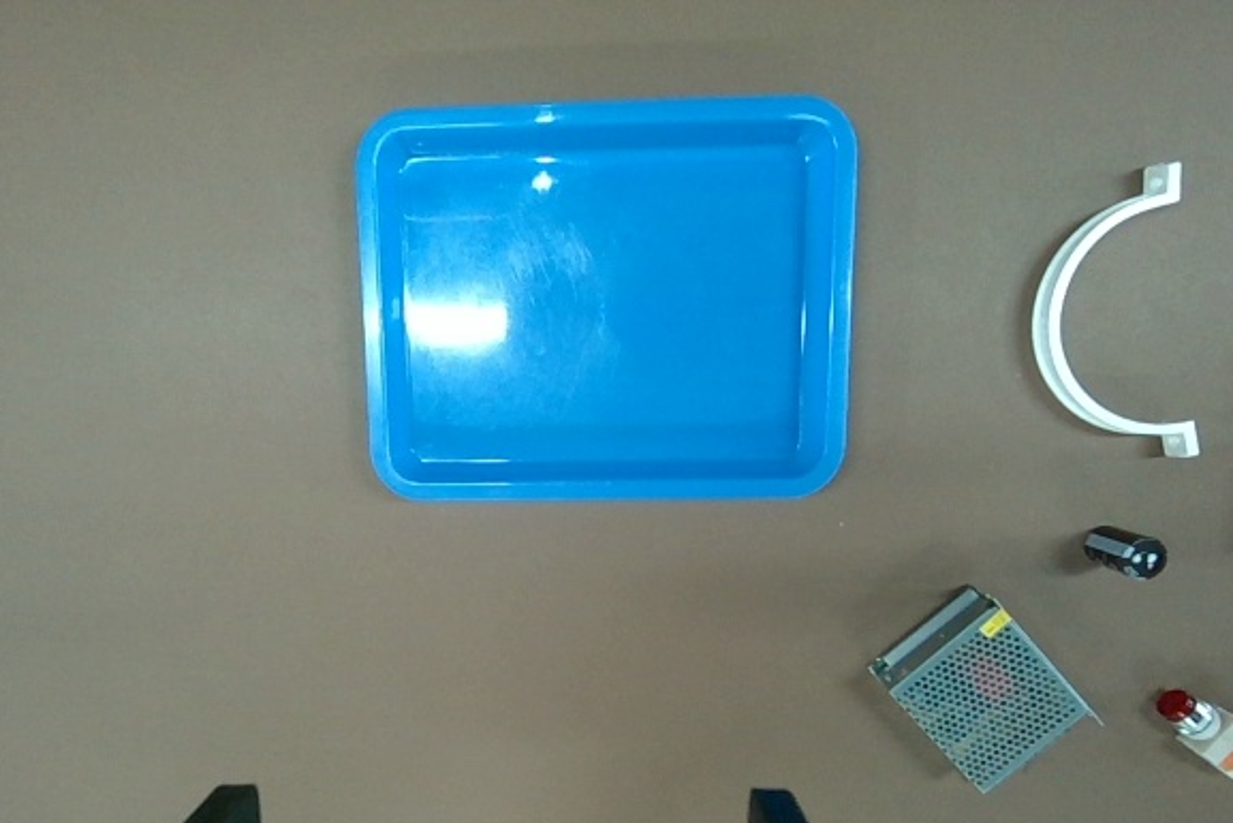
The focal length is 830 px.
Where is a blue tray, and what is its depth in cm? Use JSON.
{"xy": [607, 287], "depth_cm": 58.7}
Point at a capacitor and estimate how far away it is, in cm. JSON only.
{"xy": [1135, 554], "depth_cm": 55.7}
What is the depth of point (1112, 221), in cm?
54.6
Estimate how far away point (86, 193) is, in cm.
59.2
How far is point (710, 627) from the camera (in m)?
0.630
